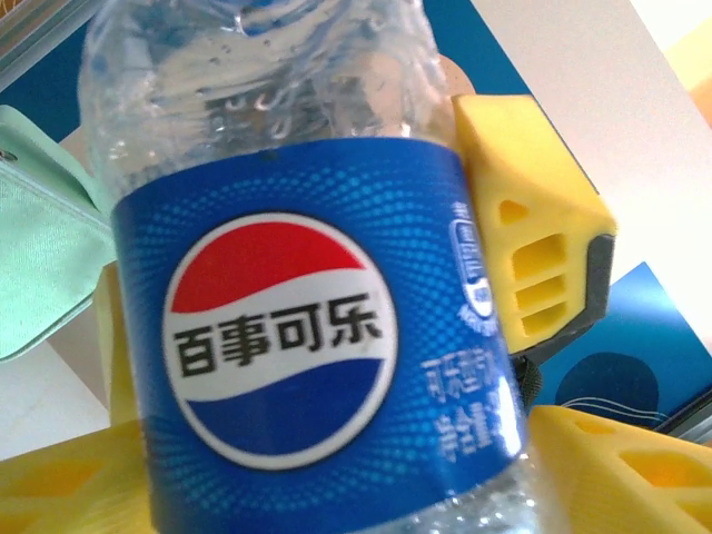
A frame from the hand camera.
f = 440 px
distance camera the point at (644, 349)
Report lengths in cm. 66.2 cm.
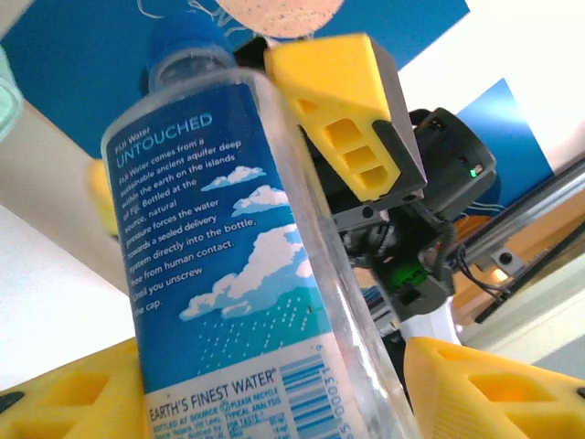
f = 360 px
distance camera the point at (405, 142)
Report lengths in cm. 11.7 cm.
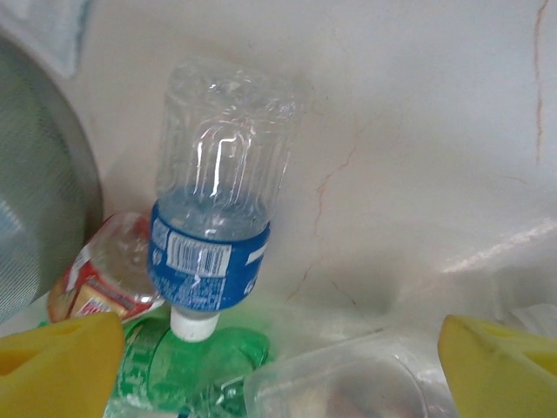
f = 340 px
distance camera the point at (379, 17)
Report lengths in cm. 15.4 cm.
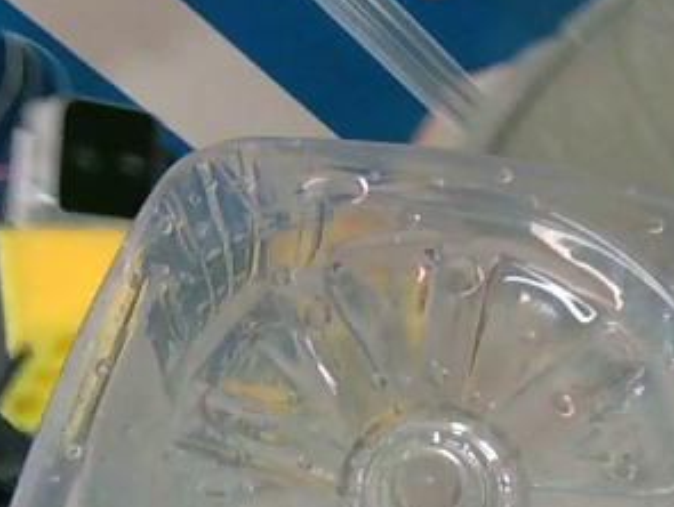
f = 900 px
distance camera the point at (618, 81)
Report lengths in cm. 48.6 cm.
